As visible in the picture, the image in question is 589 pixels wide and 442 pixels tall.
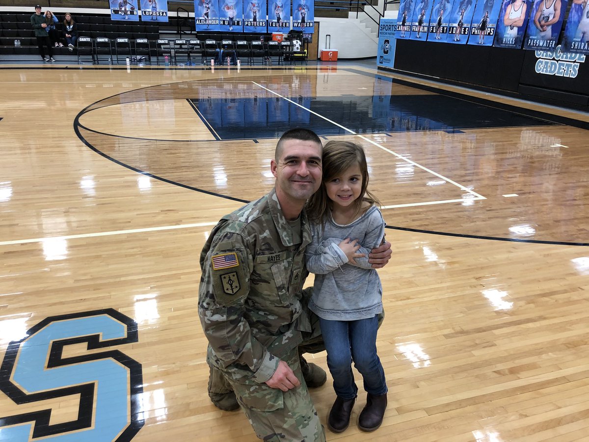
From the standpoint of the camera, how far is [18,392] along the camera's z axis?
219 centimetres

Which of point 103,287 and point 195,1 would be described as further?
point 195,1

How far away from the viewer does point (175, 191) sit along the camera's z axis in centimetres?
486

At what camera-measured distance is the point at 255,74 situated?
1551cm

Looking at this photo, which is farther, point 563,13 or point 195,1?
point 195,1

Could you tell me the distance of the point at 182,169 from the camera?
18.5 ft

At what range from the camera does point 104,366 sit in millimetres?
2367

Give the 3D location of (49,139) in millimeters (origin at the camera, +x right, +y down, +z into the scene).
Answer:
(-3467, -1151, 6758)

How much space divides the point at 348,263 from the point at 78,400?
4.46 feet

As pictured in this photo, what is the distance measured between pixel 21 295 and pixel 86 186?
2154 millimetres

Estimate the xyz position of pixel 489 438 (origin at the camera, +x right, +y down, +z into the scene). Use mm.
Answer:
(811, 905, 1986)

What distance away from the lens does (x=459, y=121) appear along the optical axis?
8945mm

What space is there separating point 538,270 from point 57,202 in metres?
4.17

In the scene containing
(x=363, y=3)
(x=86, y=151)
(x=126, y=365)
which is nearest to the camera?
(x=126, y=365)

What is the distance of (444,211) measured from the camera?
4543 millimetres

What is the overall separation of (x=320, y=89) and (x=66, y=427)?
1154 cm

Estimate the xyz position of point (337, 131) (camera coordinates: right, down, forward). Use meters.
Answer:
(0.70, -1.44, 7.73)

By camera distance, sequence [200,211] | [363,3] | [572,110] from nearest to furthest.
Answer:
[200,211], [572,110], [363,3]

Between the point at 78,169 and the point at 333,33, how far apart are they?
17.8 meters

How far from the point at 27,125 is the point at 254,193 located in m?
4.80

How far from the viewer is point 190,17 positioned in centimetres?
1958

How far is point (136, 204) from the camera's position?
177 inches

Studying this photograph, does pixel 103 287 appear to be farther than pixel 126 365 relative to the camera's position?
Yes
